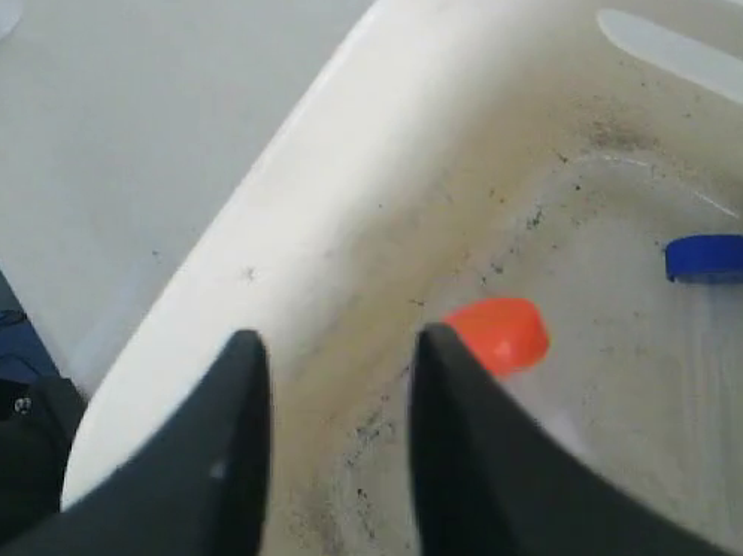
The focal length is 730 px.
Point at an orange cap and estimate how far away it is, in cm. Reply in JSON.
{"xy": [500, 334], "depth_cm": 30.6}
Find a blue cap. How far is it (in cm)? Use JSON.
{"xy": [716, 257], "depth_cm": 27.2}
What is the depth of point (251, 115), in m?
0.447
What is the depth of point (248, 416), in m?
0.096
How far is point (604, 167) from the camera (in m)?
0.312
